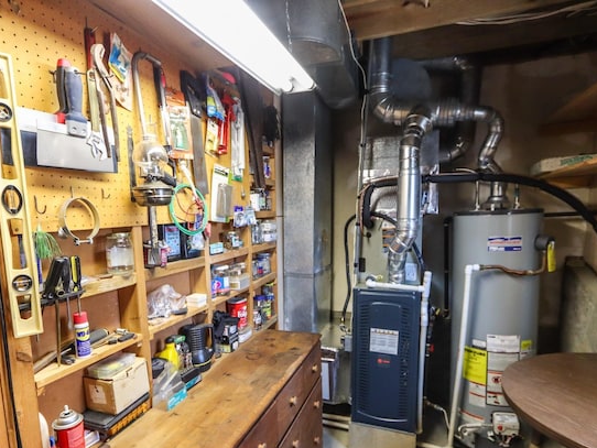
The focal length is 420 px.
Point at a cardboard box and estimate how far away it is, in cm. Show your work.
Position in the image: (117, 389)
Opposite edges: (86, 404), (148, 374)
Span in the image = √((148 − 86)² + (404 − 374)²) = 69 px
Real span ≈ 18.8 cm
Depth = focal length × real span / span in the image = 420 × 18.8 / 69 = 114.4 cm
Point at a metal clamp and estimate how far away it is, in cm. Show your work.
Position in the image: (65, 227)
Opposite edges: (73, 198), (83, 243)
Span in the image = √((83 − 73)² + (243 − 198)²) = 46 px
Real span ≈ 11.4 cm
Depth = focal length × real span / span in the image = 420 × 11.4 / 46 = 104.1 cm
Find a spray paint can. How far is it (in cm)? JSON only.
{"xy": [71, 447], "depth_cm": 95.4}
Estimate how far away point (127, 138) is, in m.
1.213
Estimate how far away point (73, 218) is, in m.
1.065
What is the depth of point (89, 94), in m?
1.080
